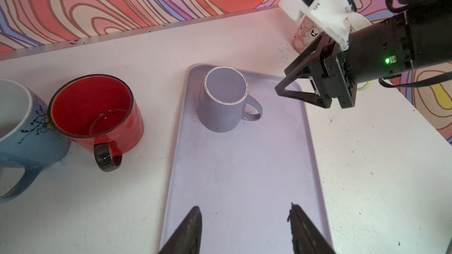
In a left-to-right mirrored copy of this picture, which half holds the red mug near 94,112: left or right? right
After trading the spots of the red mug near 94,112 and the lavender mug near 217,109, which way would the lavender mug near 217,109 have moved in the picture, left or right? left
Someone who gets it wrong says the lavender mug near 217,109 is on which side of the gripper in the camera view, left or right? right
